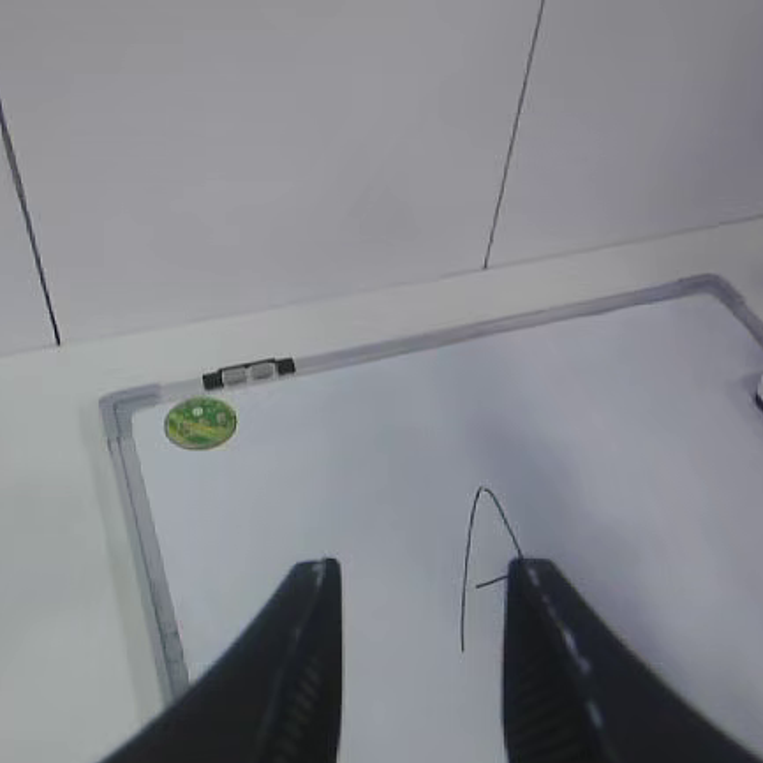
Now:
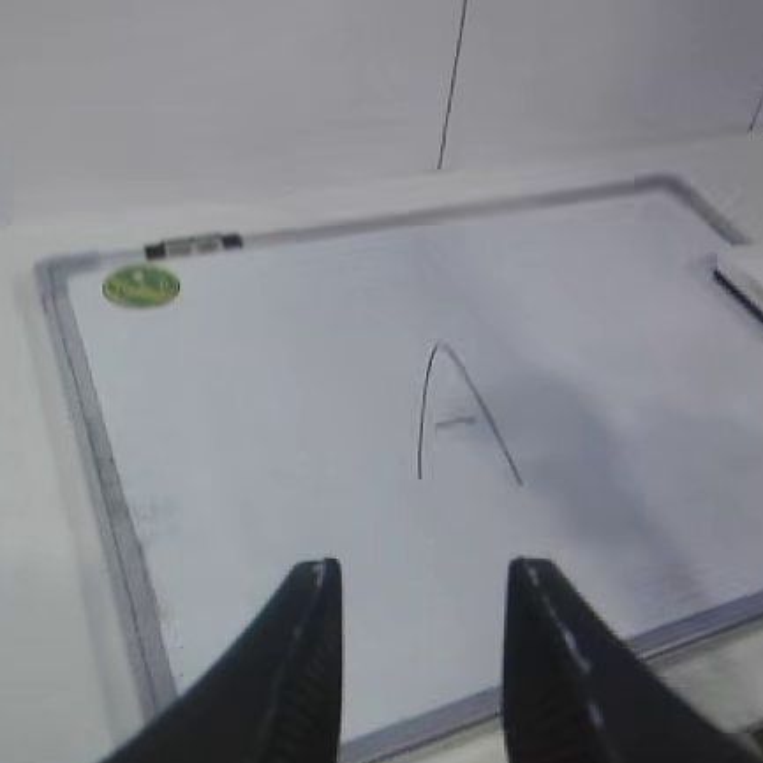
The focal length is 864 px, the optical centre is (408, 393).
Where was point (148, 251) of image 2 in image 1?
[207, 380]
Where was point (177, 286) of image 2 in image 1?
[233, 421]
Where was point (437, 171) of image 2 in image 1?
[484, 270]
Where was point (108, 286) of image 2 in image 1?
[169, 423]
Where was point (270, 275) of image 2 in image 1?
[321, 407]
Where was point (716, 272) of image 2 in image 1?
[757, 397]
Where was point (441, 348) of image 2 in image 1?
[484, 492]
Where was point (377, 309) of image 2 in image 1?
[423, 445]
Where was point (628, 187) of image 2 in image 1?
[673, 292]
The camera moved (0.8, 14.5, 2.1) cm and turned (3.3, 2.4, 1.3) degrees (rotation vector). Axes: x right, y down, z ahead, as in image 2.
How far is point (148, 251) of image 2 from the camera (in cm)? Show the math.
Same point in image 1: (207, 380)
Lens distortion: small
With the camera's turn undone = (207, 380) rotated by (-3.3, -2.4, -1.3) degrees = (169, 435)
Shift in y = 435 - 251 = 184 px
Pixels from centre = 435 - 393 = 42 px
Depth = (focal length × move down - pixels from centre × move ahead) / shift = (864 × 14.5 - 42 × 2.1) / 184 = (12528 - 88.2) / 184 = 12439.8 / 184 = 67.6 cm
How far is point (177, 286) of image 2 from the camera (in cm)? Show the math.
Same point in image 1: (233, 421)
Lens distortion: small
With the camera's turn undone = (233, 421) rotated by (-3.3, -2.4, -1.3) degrees = (196, 476)
Shift in y = 476 - 286 = 190 px
Pixels from centre = 476 - 393 = 83 px
Depth = (focal length × move down - pixels from centre × move ahead) / shift = (864 × 14.5 - 83 × 2.1) / 190 = (12528 - 174.3) / 190 = 12353.7 / 190 = 65.0 cm
